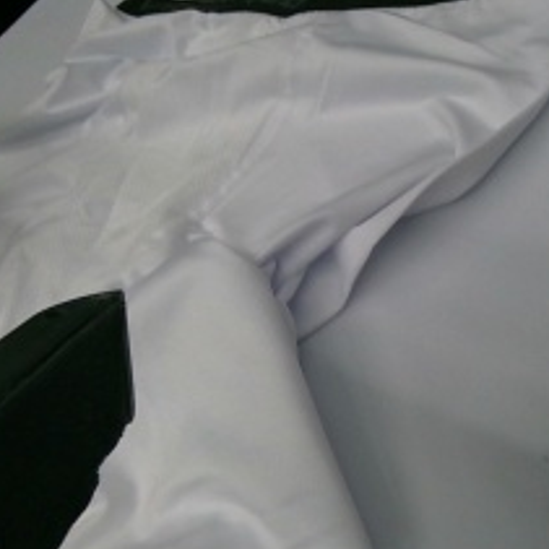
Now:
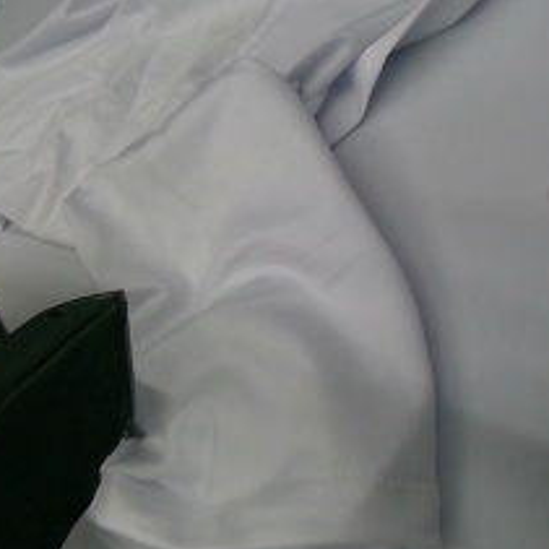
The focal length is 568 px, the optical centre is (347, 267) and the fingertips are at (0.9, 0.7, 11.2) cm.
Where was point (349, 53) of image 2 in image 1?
[334, 232]
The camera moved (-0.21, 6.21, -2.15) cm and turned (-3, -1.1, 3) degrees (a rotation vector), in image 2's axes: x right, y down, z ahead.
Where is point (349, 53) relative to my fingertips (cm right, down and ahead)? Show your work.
Match in image 1: (334, 232)
Lens distortion: small
With the camera's turn undone = (334, 232) rotated by (3, 1.1, -3) degrees = (342, 202)
Disparity in y = 202 - 53 = 149 px
Pixels from centre = 202 - 267 = -65 px
Depth = (focal length * move down - pixels from centre * move ahead) / disparity = (568 * 6.21 - (-65) * (-2.15)) / 149 = (3527.28 - 139.75) / 149 = 3387.53 / 149 = 22.7 cm
Right of the camera = (x - centre x) * depth / focal length = (349 - 347) * 22.7 / 568 = 0.1 cm
Down from the camera = (y - centre y) * depth / focal length = (53 - 267) * 22.7 / 568 = -8.6 cm
Offset = (right, down, depth) - fingertips = (0.1, -8.6, 22.7) - (0.9, 0.7, 11.2) = (-0.8, -9.3, 11.5) cm
Between the fingers? no
